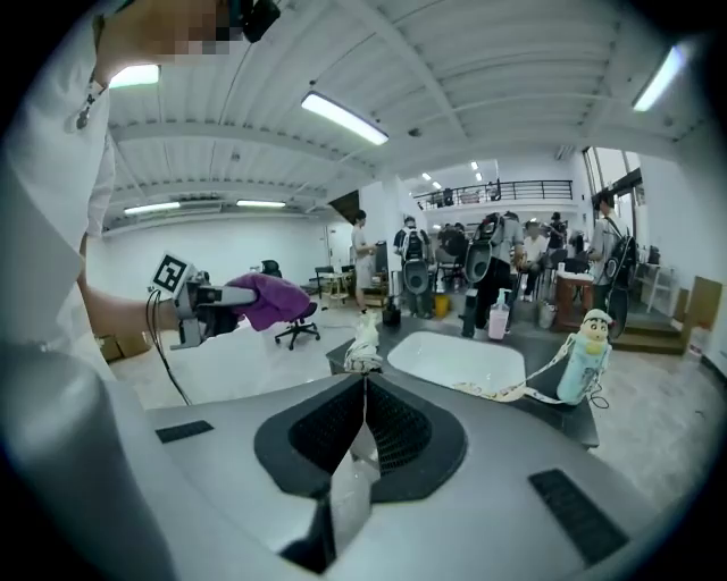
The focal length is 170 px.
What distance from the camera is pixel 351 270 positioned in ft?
12.315

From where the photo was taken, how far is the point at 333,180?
3.627 meters

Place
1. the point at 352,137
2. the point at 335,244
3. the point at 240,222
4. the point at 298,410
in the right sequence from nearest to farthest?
the point at 298,410 < the point at 352,137 < the point at 240,222 < the point at 335,244

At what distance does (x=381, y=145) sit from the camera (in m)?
2.354

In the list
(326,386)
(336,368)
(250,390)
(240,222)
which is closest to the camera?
(326,386)

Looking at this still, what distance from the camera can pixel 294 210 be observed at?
4.793 m

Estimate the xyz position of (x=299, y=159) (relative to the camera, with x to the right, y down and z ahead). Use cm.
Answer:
(-116.4, -232.8, 251.6)

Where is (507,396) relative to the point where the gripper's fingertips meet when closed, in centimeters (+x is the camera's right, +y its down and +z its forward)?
(36.1, 21.2, 21.1)

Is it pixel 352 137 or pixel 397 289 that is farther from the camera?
pixel 397 289

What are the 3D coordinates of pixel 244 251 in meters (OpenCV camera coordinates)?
(-3.259, -1.070, 4.073)

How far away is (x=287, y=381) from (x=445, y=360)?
156.6 cm

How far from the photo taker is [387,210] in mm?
3252

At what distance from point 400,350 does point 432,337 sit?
16.7 cm

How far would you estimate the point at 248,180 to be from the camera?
282.4 cm

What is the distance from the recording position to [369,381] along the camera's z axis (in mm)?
97

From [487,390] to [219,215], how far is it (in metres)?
5.428

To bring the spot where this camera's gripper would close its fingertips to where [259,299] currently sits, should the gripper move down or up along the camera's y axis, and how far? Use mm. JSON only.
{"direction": "up", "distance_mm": 38}

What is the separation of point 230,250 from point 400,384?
207.24 inches

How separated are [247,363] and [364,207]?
12.160 ft

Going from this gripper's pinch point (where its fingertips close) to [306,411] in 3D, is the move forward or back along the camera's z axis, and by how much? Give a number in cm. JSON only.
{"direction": "back", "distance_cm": 4.4}

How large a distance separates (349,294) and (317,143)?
2.936 m

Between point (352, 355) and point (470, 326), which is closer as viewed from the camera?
point (352, 355)

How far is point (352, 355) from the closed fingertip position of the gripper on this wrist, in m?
0.399

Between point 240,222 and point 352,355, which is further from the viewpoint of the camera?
point 240,222

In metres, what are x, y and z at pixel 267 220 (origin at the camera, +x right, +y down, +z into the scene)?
(-2.813, -2.023, 4.397)

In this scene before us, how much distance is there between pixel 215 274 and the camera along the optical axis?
3.579 metres

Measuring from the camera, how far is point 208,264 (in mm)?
3452
